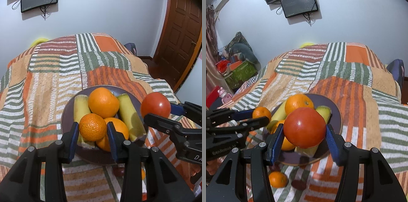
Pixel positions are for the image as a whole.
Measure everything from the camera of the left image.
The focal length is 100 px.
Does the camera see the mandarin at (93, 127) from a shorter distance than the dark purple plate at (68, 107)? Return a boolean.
true

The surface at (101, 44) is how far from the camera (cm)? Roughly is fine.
43 centimeters

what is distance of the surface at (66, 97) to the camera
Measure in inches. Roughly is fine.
9 inches

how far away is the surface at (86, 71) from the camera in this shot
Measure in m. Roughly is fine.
0.32 meters

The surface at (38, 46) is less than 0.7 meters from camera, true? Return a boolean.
true

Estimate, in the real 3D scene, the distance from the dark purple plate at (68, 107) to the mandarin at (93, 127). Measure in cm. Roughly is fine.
12 centimeters

